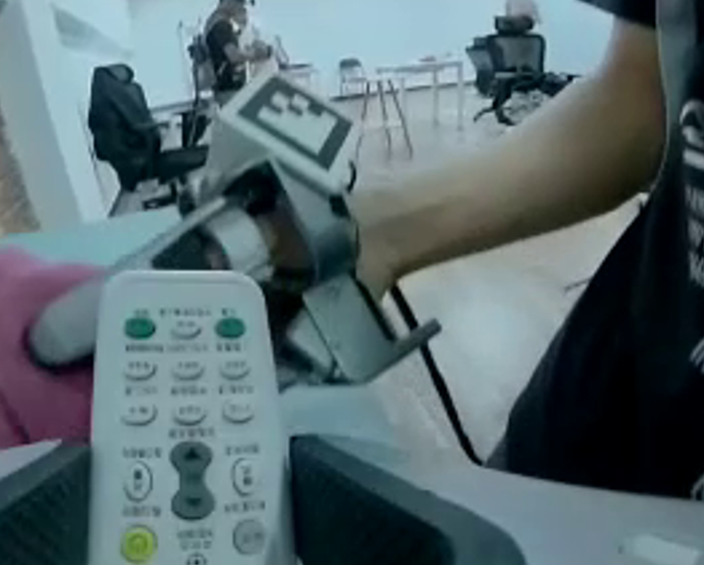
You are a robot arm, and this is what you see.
Prompt: Between the surface at (277, 453) and the cloth seen at (12, 346), what's the distance?
Response: 10.7 centimeters

Prompt: distance from camera to the light grey remote control seen at (186, 480)?
Response: Around 8.0 centimeters.

Prompt: how far the surface at (20, 411) from the light grey remote control seen at (186, 480)
Response: About 8.4 centimeters apart.

Prompt: What depth would a depth sensor at the camera report for the cloth seen at (12, 346)?
Response: Close to 11.1 centimeters.

Prompt: What's the distance between the surface at (140, 9) and the surface at (36, 536)?
Response: Approximately 581.2 centimeters.

Prompt: What's the straight distance from the surface at (279, 502) over to the surface at (119, 242)?
Response: 57.8 centimeters or so.

